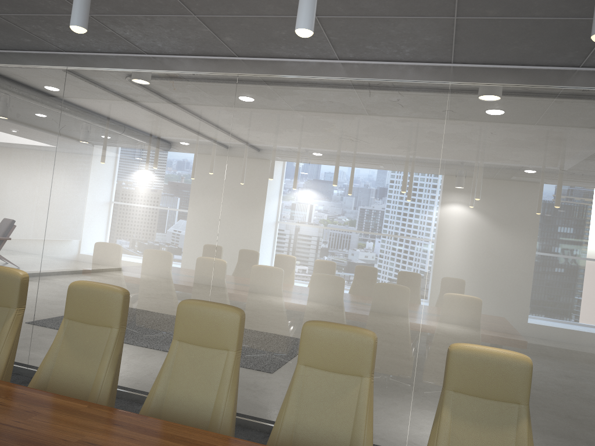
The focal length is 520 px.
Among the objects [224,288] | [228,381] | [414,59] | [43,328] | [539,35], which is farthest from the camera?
[43,328]

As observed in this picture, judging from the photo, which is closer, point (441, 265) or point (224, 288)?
point (441, 265)

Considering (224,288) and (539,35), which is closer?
(539,35)

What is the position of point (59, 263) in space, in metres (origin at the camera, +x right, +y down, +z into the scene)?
(-2.53, 0.44, 5.48)

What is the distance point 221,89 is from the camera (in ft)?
16.7

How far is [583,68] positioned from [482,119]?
853 millimetres

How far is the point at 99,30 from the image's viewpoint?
4.73 metres

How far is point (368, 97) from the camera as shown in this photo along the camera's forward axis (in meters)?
4.68

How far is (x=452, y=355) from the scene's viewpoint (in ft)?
9.10

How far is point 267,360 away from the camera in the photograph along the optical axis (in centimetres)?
482

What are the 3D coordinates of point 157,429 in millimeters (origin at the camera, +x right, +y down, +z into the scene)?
(-656, 966, 2410)

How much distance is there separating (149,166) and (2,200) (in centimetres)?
185

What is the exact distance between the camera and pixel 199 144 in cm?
511

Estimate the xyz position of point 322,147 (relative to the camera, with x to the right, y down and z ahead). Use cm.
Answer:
(23, -70, 478)

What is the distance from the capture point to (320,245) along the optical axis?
4.74 m

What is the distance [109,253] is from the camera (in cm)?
532

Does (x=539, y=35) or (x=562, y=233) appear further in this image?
(x=562, y=233)

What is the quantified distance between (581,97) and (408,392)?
9.36 feet

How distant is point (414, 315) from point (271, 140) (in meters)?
2.08

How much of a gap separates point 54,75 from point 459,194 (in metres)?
4.42

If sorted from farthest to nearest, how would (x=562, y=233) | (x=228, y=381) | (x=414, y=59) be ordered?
1. (x=414, y=59)
2. (x=562, y=233)
3. (x=228, y=381)

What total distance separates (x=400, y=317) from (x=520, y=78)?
227cm

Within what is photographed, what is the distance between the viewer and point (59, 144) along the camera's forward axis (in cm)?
555
